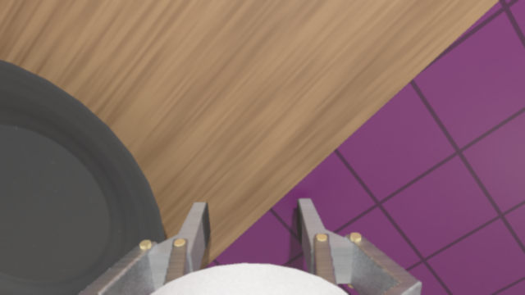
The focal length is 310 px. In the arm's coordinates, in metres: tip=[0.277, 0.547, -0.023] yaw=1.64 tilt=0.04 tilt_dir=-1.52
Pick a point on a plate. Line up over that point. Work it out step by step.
Plate: pixel (64, 191)
Where the gripper would land: (253, 208)
Offset right in the picture ≈ -0.110 m
Offset up in the picture ≈ 0.016 m
Picture right, in the arm's axes = (cos(yaw), sin(yaw)) = (cos(1.64), sin(1.64)) = (-0.069, 0.998)
Picture up, in the arm's axes = (-sin(yaw), cos(yaw)) = (-0.998, -0.069)
Move = offset right × picture right + offset up × picture up = -0.110 × (-0.069, 0.998) + 0.016 × (-0.998, -0.069) = (-0.008, -0.111) m
Goal = tip + move = (0.277, 0.547) + (-0.008, -0.111) = (0.269, 0.436) m
Distance to move = √((-0.008)² + (-0.111)²) = 0.111 m
Lined up already (within 0.02 m)? 0.111 ≥ 0.02, so no
